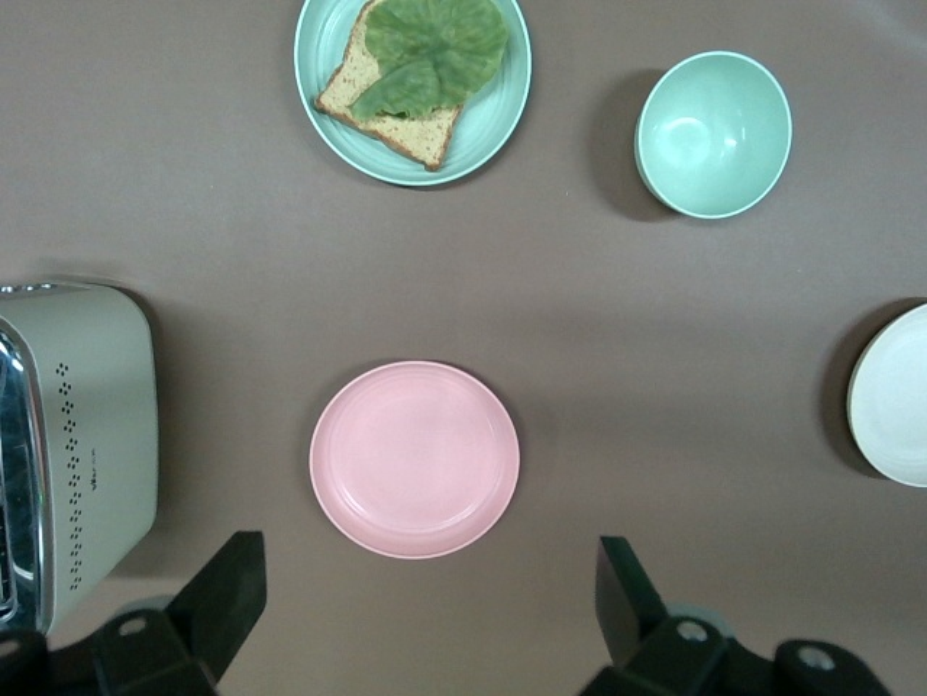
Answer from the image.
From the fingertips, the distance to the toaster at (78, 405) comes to 0.349 meters.
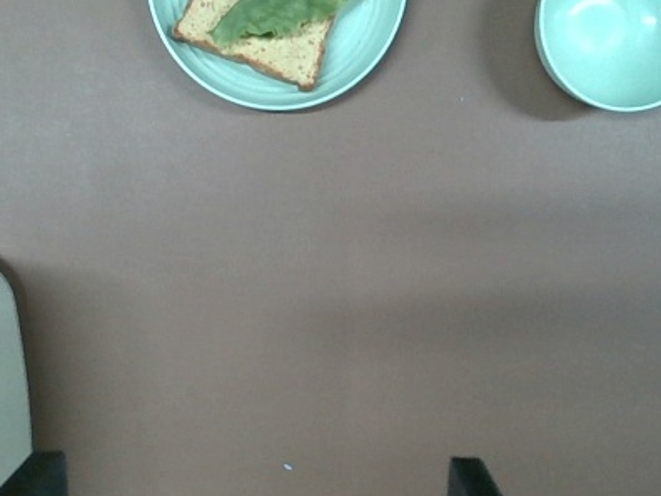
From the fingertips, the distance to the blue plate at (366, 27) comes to 0.422 meters.
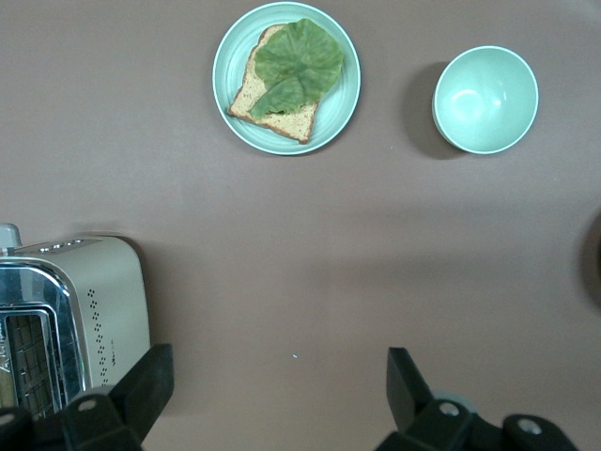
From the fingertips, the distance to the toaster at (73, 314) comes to 0.305 meters.
